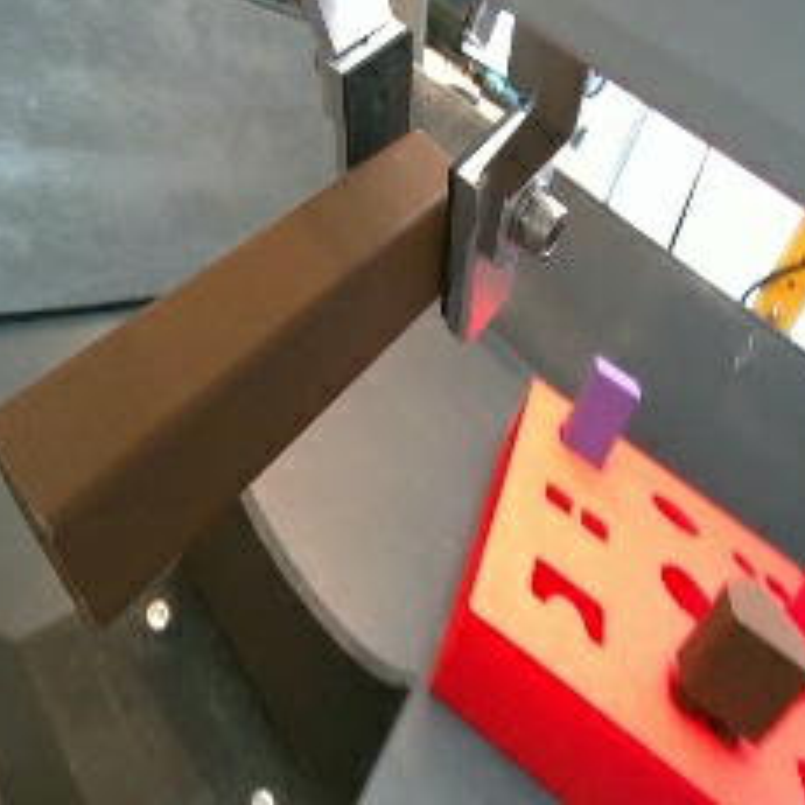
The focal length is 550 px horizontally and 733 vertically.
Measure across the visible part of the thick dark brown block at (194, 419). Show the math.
Actual span ≈ 9.0 cm
Edges: (31, 528), (442, 254)
Span in the image = √((442 - 31)² + (528 - 254)²) = 494 px
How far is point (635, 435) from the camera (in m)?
0.537
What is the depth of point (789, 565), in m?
0.414
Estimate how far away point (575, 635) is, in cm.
26.9
